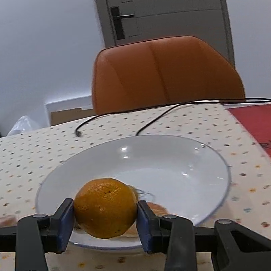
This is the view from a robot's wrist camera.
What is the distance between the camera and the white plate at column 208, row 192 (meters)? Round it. 0.25 meters.
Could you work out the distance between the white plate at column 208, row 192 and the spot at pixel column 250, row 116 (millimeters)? 283 millimeters.
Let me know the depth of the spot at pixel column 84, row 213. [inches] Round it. 5 inches.
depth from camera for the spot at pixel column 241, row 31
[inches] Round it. 56 inches.
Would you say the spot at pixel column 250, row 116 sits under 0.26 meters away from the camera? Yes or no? No.
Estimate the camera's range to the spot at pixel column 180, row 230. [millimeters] 88 millimeters.
